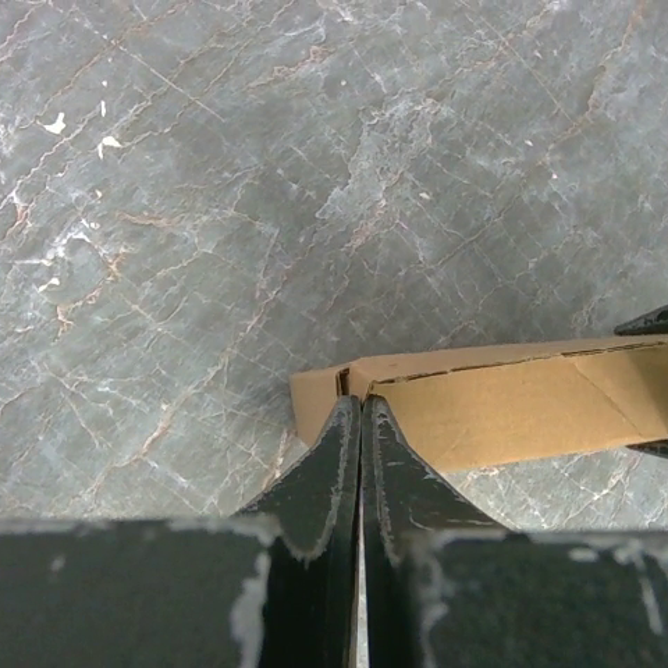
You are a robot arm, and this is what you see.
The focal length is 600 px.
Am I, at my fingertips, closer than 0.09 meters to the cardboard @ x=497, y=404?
Yes
